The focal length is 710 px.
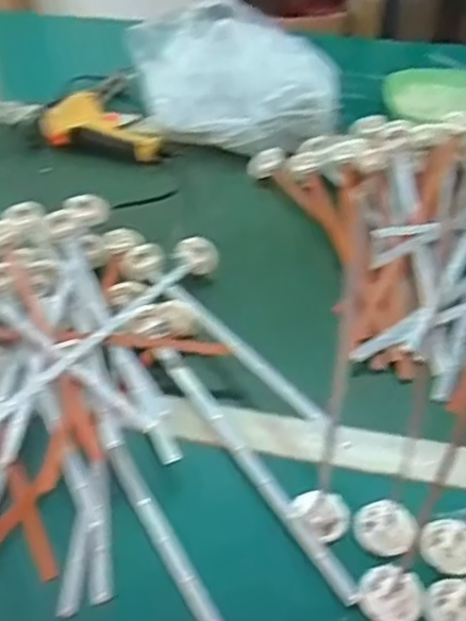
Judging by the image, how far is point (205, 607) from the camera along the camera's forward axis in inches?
18.50

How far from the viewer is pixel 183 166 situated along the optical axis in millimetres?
855

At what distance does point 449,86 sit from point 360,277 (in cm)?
46.3

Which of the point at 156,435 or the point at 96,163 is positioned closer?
the point at 156,435

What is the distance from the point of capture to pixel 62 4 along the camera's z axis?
2191 millimetres

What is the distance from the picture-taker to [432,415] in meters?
0.618

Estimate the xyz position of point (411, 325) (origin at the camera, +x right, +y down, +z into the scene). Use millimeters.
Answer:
(164, 14, 659)

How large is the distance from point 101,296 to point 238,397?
0.510 ft

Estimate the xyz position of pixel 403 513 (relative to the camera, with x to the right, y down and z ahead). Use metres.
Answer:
(0.118, 0.141, 0.497)

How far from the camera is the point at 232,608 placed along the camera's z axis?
0.473 meters

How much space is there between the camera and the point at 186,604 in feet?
1.547

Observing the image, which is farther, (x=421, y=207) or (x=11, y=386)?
(x=421, y=207)

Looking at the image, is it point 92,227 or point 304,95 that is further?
point 304,95

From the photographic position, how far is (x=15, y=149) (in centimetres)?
90.6

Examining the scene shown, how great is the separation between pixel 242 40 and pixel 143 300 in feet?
1.311

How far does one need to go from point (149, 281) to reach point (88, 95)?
374 mm

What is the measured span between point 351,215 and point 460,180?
13.6cm

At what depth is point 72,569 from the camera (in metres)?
0.481

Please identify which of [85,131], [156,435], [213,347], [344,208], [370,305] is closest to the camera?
[156,435]

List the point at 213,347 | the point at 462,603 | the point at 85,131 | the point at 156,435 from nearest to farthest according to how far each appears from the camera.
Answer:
the point at 462,603
the point at 156,435
the point at 213,347
the point at 85,131

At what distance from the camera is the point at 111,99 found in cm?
98.4

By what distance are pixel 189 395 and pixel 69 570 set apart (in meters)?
0.167
